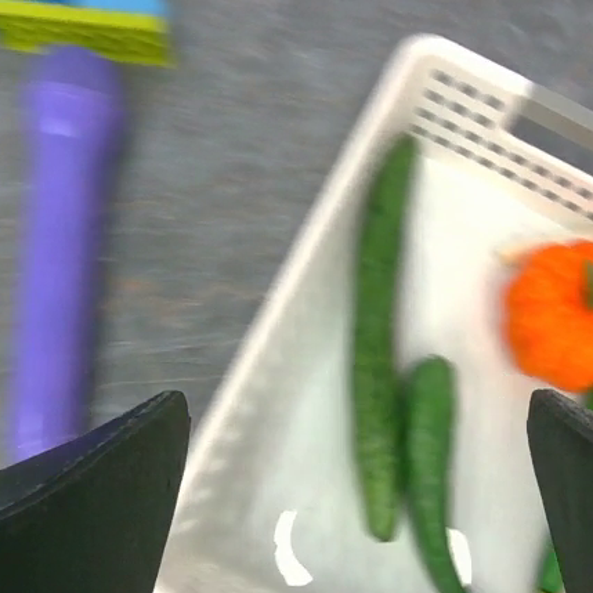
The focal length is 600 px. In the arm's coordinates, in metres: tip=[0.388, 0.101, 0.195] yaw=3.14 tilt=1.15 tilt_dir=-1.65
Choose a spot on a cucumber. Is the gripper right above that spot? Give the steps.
Cucumber: at (376, 383)
Going straight down, the gripper lands at: (306, 449)
Error right in the picture ≈ 0.033 m
Error up in the picture ≈ 0.031 m
Picture right, in the arm's axes = (cos(yaw), sin(yaw)) = (cos(3.14), sin(3.14)) = (-1.000, 0.002)
Picture up, in the arm's axes = (-sin(yaw), cos(yaw)) = (-0.002, -1.000)
Move = error right · picture right + error up · picture up = 0.033 · (-1.000, 0.002) + 0.031 · (-0.002, -1.000) = (-0.033, -0.031) m
New position = tip + move = (0.388, 0.101) + (-0.033, -0.031) = (0.355, 0.070) m
Length of the move = √((-0.033)² + (-0.031)²) = 0.045 m
Lined up (within 0.02 m)? 0.045 ≥ 0.02, so no
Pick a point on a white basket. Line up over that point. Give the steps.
White basket: at (282, 588)
Going straight down, the gripper lands at: (306, 449)
Error right in the picture ≈ -0.011 m
Error up in the picture ≈ -0.071 m
Picture right, in the arm's axes = (cos(yaw), sin(yaw)) = (cos(3.14), sin(3.14)) = (-1.000, 0.002)
Picture up, in the arm's axes = (-sin(yaw), cos(yaw)) = (-0.002, -1.000)
Move = error right · picture right + error up · picture up = -0.011 · (-1.000, 0.002) + (-0.071) · (-0.002, -1.000) = (0.011, 0.071) m
New position = tip + move = (0.388, 0.101) + (0.011, 0.071) = (0.399, 0.172) m
Length of the move = √(0.011² + 0.071²) = 0.072 m
Lined up before moving (within 0.02 m)? 0.072 ≥ 0.02, so no
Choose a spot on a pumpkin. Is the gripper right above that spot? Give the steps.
Pumpkin: at (579, 325)
Going straight down, the gripper lands at: (306, 449)
Error right in the picture ≈ 0.135 m
Error up in the picture ≈ 0.059 m
Picture right, in the arm's axes = (cos(yaw), sin(yaw)) = (cos(3.14), sin(3.14)) = (-1.000, 0.002)
Picture up, in the arm's axes = (-sin(yaw), cos(yaw)) = (-0.002, -1.000)
Move = error right · picture right + error up · picture up = 0.135 · (-1.000, 0.002) + 0.059 · (-0.002, -1.000) = (-0.135, -0.059) m
New position = tip + move = (0.388, 0.101) + (-0.135, -0.059) = (0.253, 0.042) m
Length of the move = √((-0.135)² + (-0.059)²) = 0.147 m
Lined up (within 0.02 m)? 0.147 ≥ 0.02, so no
